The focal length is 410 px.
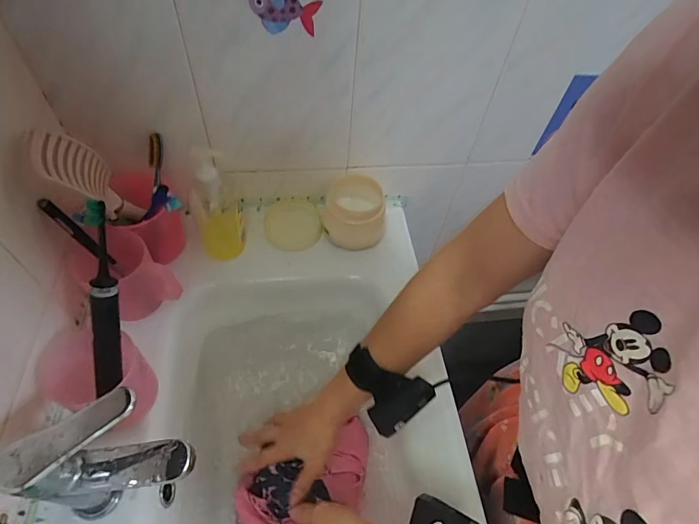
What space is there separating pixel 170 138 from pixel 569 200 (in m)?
0.50

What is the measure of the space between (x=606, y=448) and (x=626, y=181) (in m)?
0.15

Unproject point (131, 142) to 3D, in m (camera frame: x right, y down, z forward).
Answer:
(-0.292, -0.160, 0.549)

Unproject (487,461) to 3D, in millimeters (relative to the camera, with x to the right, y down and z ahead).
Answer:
(171, 247, 508)

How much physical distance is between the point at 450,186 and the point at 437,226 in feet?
0.28

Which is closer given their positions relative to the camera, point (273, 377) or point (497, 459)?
point (497, 459)

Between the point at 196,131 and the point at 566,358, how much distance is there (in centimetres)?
50.3

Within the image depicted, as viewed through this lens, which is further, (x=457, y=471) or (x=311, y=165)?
(x=311, y=165)

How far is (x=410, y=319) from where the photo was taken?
0.41 meters

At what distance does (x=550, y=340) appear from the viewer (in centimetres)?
26.7

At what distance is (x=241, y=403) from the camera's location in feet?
1.83

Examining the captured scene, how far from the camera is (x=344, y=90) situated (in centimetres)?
57.8

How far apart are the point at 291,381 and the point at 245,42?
0.44m

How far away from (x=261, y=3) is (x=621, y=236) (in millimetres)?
409

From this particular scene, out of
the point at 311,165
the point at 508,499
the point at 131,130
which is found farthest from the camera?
the point at 311,165

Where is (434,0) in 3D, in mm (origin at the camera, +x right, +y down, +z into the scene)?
(98, -301, 472)

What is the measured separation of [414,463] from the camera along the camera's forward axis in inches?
20.06

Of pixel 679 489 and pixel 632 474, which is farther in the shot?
pixel 632 474

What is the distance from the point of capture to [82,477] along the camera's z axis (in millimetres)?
356

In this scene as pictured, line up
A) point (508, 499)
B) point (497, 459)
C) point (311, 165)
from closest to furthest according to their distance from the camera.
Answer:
point (508, 499), point (497, 459), point (311, 165)

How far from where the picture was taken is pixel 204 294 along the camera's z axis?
60.2 cm

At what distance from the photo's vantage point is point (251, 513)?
481 mm

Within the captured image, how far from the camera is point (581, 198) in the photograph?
263 millimetres
